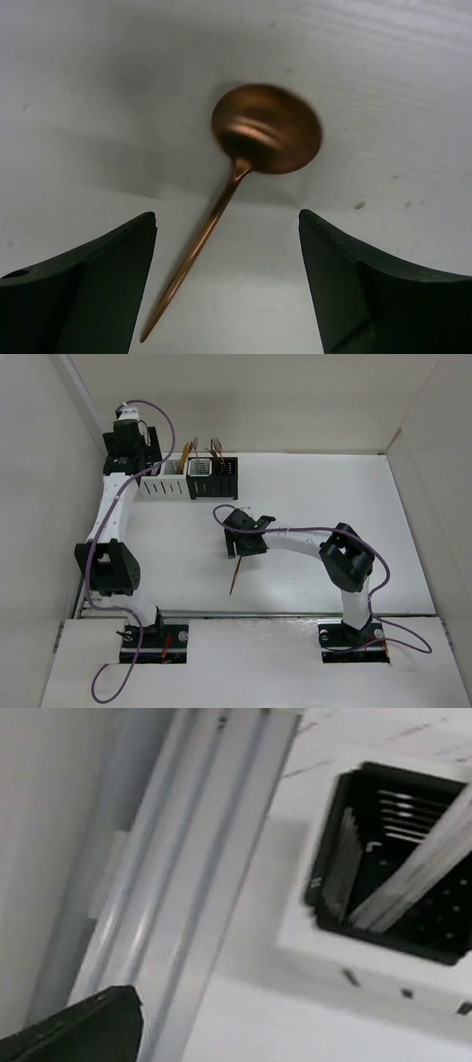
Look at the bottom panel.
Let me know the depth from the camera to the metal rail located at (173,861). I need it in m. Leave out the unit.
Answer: 0.500
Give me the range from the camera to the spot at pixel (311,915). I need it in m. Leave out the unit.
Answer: 0.308
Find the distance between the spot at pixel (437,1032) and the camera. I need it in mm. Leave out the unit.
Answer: 395
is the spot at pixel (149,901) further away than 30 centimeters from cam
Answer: Yes
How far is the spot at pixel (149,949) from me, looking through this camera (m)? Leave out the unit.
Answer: 0.482
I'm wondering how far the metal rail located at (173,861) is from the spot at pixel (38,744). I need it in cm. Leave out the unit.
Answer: 12.0
